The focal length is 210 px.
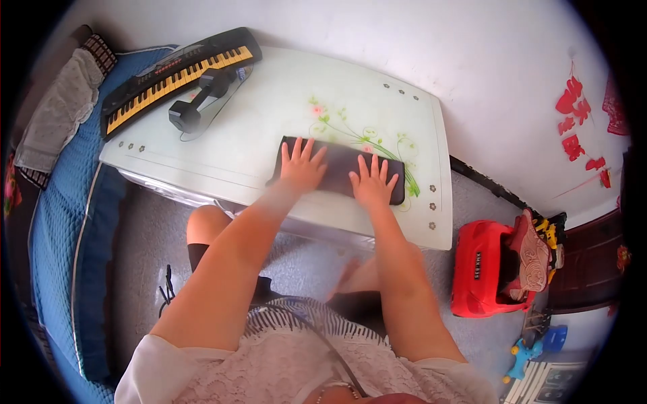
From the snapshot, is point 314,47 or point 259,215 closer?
point 259,215

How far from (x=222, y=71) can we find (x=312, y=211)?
55.0 centimetres

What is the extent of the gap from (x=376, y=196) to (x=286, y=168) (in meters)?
0.246

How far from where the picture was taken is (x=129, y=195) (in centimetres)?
78.5

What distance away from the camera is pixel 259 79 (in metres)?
0.642

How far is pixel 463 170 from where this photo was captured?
1.336 meters

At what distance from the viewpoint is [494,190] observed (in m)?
1.319

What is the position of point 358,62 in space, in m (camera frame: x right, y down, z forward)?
(0.172, -0.617, 0.770)

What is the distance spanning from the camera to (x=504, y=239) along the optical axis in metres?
0.785

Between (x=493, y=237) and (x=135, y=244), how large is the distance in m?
1.920

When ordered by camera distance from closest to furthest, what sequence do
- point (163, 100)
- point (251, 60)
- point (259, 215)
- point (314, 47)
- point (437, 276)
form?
1. point (259, 215)
2. point (163, 100)
3. point (251, 60)
4. point (314, 47)
5. point (437, 276)

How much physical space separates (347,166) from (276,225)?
0.906ft

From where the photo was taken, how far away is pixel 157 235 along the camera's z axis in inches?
32.26

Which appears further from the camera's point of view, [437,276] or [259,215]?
[437,276]

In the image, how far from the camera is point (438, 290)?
1.049 meters

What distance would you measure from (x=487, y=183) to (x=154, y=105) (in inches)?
83.15

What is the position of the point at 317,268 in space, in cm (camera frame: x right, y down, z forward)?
(-1.3, 32.0, 92.9)

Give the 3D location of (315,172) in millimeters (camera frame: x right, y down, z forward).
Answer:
(-11, -69, 529)

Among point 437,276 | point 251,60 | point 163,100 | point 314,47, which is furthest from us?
point 437,276

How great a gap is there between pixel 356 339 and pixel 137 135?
0.856 metres

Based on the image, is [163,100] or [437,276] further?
[437,276]

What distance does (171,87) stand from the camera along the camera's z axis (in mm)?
527

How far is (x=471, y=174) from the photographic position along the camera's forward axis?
4.344 feet
